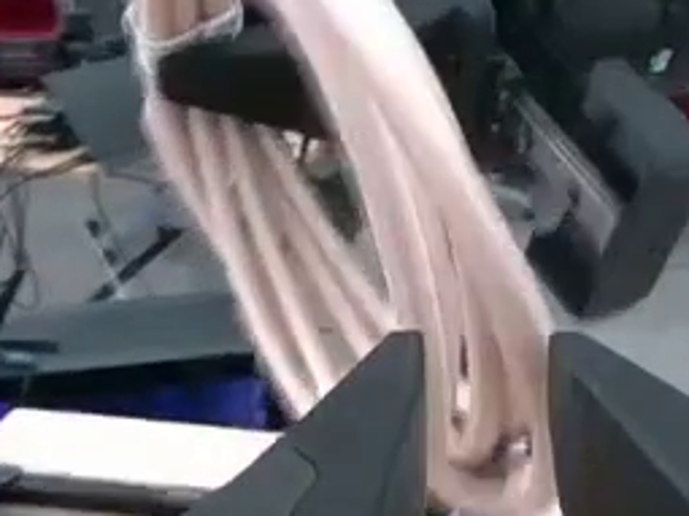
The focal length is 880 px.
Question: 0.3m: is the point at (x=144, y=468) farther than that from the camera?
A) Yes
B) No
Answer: A

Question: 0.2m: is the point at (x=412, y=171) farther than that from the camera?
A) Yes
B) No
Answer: B

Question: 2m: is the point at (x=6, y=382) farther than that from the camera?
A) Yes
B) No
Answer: B

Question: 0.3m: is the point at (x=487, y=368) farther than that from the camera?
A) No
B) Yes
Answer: A

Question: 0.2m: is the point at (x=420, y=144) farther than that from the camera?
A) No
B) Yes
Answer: A

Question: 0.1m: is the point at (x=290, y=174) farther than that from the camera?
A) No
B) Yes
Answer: B

